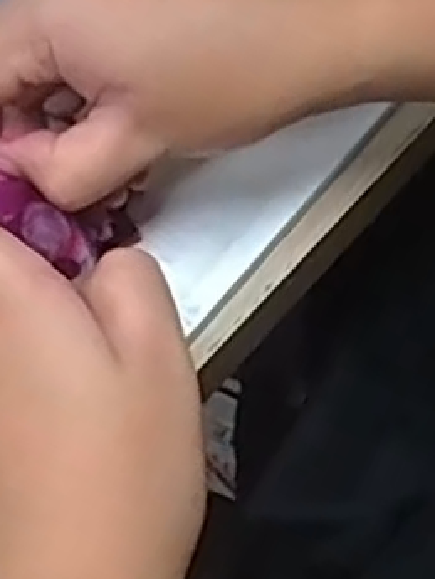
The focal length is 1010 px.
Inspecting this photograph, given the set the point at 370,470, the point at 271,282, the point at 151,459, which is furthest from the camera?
the point at 370,470

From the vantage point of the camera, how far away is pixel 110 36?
265 mm

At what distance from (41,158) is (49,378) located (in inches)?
2.70

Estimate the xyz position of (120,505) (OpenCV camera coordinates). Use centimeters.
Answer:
(-2.3, 5.1, 24.6)

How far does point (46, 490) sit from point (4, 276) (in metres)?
0.055

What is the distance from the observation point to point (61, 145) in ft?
0.932

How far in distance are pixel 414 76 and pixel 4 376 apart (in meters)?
0.138

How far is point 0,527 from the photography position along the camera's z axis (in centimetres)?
24.9

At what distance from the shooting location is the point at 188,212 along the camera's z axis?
0.342m

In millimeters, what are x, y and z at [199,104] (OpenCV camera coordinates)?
(-5, -51, 275)

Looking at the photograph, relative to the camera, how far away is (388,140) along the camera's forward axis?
0.352 m

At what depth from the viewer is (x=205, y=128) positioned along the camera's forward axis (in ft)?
0.915

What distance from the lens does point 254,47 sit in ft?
0.883

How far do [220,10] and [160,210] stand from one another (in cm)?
9.0

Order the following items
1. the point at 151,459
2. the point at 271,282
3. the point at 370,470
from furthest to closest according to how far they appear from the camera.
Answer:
the point at 370,470
the point at 271,282
the point at 151,459

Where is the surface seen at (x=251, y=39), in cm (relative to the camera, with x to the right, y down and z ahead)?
(0.9, -6.8, 26.8)

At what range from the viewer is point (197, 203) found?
344 mm

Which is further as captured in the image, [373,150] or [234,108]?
[373,150]

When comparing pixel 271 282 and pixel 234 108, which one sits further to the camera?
pixel 271 282

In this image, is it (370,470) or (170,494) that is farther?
(370,470)

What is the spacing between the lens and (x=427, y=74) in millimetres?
281

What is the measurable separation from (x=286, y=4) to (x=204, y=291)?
0.334ft
